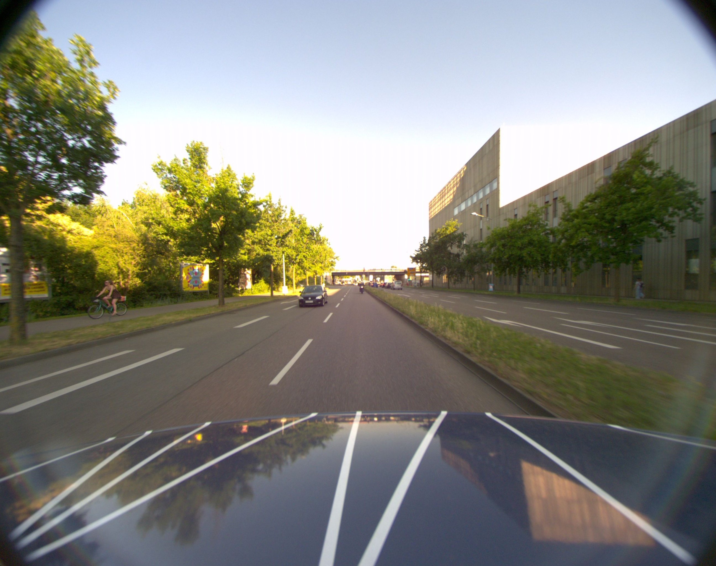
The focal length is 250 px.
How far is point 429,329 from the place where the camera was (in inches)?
283

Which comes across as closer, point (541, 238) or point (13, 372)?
point (13, 372)

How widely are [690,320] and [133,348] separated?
20507mm

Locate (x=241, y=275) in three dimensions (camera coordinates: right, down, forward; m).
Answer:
(-15.15, -1.27, 32.18)

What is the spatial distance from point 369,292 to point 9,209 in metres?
29.4

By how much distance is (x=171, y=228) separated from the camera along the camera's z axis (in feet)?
46.5

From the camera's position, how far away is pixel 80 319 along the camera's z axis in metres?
12.0

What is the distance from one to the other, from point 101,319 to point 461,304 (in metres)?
19.2

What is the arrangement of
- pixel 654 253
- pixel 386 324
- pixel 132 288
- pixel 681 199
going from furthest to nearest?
pixel 654 253
pixel 132 288
pixel 681 199
pixel 386 324

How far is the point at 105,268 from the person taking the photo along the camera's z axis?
14.9 metres

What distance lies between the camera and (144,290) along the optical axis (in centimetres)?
1934

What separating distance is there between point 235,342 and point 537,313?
520 inches

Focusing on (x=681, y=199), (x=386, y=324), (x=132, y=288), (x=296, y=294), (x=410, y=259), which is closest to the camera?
(x=386, y=324)

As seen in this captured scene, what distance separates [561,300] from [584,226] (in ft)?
20.1

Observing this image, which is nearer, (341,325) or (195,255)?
(341,325)

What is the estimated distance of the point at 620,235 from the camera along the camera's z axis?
1713 cm

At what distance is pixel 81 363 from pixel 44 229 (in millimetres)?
14159

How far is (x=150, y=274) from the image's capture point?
18.4 metres

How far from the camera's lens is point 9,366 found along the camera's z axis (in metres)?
5.33

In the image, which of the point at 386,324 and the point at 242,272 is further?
the point at 242,272

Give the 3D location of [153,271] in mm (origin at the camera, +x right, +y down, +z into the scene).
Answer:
(-15420, -1098, 18817)

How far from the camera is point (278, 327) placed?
9715mm

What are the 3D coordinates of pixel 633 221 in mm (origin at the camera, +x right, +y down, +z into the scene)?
(16028, -3767, 14685)
